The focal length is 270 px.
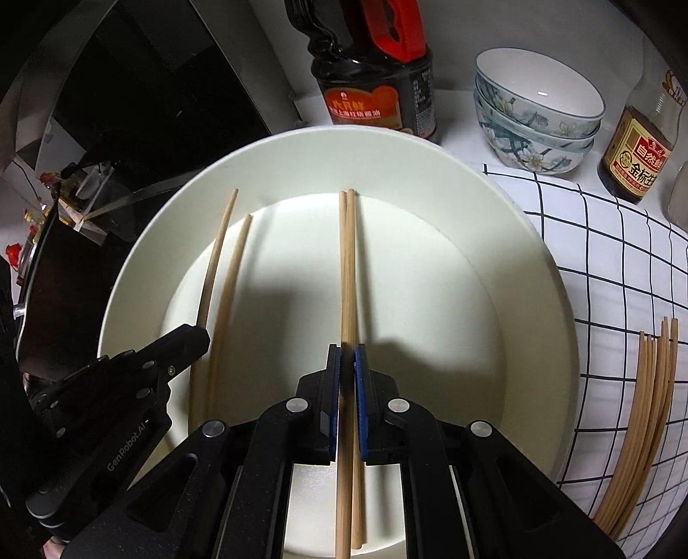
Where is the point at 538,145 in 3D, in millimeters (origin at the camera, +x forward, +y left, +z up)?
(134, -143, 110)

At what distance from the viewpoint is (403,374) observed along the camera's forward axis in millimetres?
138

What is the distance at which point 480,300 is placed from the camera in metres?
0.139

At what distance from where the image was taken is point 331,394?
8.5 cm

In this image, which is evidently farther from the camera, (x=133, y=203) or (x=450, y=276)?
(x=133, y=203)

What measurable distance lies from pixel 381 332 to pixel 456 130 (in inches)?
9.18

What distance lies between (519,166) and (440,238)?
0.380 feet

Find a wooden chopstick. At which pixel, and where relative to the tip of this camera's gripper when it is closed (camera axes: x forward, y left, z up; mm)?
[213,267], offset (43, 95, 55)

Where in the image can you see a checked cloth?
[602, 258]

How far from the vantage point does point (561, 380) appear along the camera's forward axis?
0.233 ft

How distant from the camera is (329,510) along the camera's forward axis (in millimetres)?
116

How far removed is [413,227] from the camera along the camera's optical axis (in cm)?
16.6

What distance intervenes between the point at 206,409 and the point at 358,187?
0.188 m

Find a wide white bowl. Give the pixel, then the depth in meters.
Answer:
[142,258], 0.168 meters

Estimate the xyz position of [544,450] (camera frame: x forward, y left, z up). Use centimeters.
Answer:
(6.5, -7.6, -6.0)

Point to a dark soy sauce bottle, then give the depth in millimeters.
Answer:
(379, 99), 155 millimeters

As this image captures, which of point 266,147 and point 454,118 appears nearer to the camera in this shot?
point 266,147

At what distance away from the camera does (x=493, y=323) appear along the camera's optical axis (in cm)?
13.3

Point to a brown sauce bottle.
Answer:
(637, 155)

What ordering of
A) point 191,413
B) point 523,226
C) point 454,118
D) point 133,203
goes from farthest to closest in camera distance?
1. point 133,203
2. point 454,118
3. point 191,413
4. point 523,226

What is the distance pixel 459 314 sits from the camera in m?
0.141
